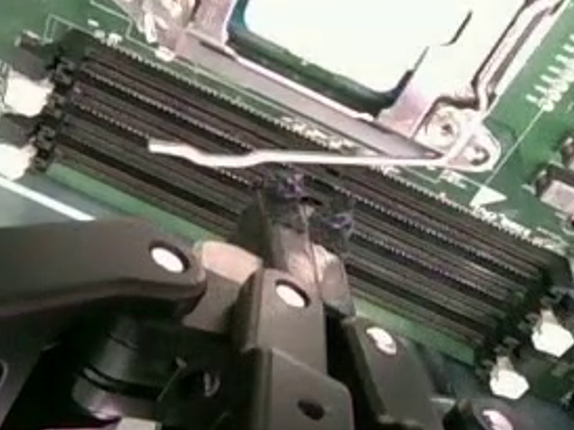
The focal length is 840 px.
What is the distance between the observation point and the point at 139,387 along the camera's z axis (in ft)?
0.354

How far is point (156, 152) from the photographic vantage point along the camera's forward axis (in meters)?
0.221

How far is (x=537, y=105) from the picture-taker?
201 mm

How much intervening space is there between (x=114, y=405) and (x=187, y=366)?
1.1 cm

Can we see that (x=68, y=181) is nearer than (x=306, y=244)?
No

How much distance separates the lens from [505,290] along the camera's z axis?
9.03 inches

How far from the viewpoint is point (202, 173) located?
0.729 feet

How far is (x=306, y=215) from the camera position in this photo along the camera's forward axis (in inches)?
6.22

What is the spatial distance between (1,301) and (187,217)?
0.146m

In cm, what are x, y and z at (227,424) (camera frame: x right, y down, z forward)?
(-0.7, 2.4, 9.3)

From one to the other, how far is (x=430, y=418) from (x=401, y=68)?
103mm

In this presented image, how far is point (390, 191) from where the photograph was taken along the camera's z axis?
21.9 centimetres

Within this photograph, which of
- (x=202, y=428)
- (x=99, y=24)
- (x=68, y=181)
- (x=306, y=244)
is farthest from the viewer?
(x=68, y=181)

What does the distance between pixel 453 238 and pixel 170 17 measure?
0.302 feet

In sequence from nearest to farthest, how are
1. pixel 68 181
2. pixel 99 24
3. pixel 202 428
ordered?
pixel 202 428 → pixel 99 24 → pixel 68 181

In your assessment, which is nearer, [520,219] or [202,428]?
[202,428]

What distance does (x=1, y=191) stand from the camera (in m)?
0.224

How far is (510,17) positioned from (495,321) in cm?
8.8

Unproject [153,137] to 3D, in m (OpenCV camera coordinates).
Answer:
(-0.035, -0.020, 0.218)

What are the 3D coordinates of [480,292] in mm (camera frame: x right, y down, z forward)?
(53, 22, 232)

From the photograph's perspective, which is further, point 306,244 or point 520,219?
point 520,219

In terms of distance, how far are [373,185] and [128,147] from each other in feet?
0.213

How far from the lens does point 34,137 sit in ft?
0.688
